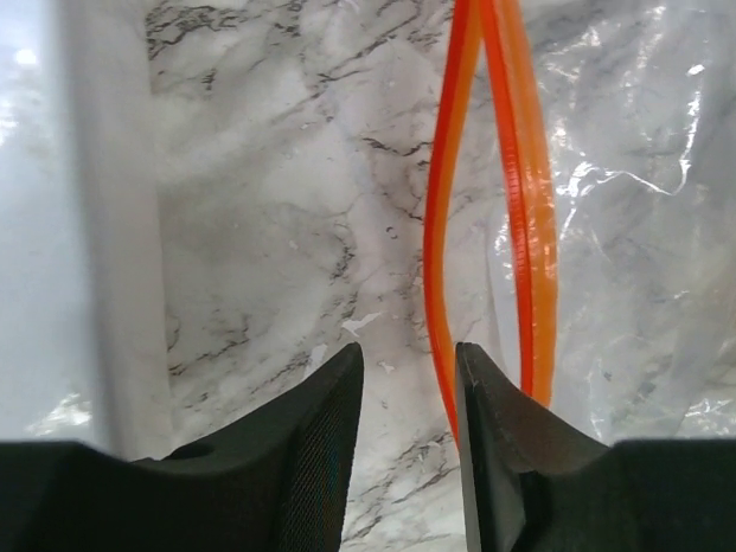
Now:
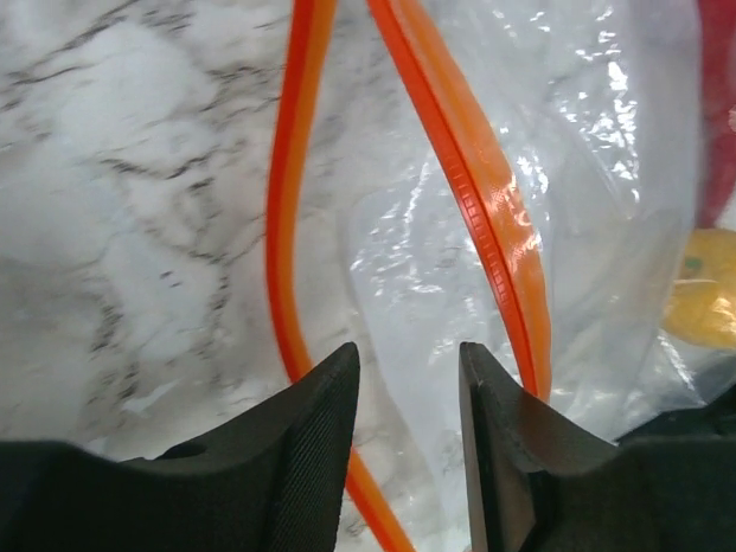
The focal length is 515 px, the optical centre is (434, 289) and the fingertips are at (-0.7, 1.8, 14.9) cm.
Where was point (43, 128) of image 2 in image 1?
[331, 113]
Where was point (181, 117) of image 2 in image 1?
[420, 110]
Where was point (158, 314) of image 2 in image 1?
[378, 258]
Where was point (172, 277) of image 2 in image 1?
[393, 231]
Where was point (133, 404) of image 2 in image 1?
[349, 324]
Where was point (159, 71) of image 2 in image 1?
[411, 75]
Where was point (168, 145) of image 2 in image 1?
[408, 130]
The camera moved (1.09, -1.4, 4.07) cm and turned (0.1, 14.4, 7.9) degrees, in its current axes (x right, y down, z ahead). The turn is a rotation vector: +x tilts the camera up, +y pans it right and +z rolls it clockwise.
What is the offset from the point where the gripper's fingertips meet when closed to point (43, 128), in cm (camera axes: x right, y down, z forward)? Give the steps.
Match in image 1: (331, 113)
Lens distortion: small
Without the rotation = (331, 113) rotated by (-0.1, -14.4, -7.9) degrees = (160, 124)
Shift in x = 160 - 43 = 117 px
Pixels from centre = 160 - 434 = -274 px
Depth = (focal length * move right - pixels from centre * move ahead) / shift = (515 * 1.09 - (-274) * 4.07) / 117 = (561.35 - (-1115.18)) / 117 = 1676.53 / 117 = 14.3 cm
Right of the camera ≈ -11.0 cm
Down from the camera ≈ -4.6 cm
From the fingertips = (right, down, depth) - fingertips = (-11.0, -4.6, 14.3) - (-0.7, 1.8, 14.9) = (-10.3, -6.4, -0.6) cm
Would the fingertips close on that exact spot? no
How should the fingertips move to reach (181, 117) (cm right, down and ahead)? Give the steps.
Match in image 1: (420, 110)
Lens distortion: small
Without the rotation = (420, 110) rotated by (-0.1, -14.4, -7.9) degrees = (261, 116)
Shift in x = 261 - 181 = 80 px
Pixels from centre = 261 - 434 = -173 px
Depth = (focal length * move right - pixels from centre * move ahead) / shift = (515 * 1.09 - (-173) * 4.07) / 80 = (561.35 - (-704.11)) / 80 = 1265.46 / 80 = 15.8 cm
Right of the camera = (x - centre x) * depth / focal length = (181 - 434) * 15.8 / 515 = -7.8 cm
Down from the camera = (y - centre y) * depth / focal length = (117 - 289) * 15.8 / 515 = -5.3 cm
From the fingertips = (right, down, depth) - fingertips = (-7.8, -5.3, 15.8) - (-0.7, 1.8, 14.9) = (-7.1, -7.1, 0.9) cm
Would the fingertips close on that exact spot? no
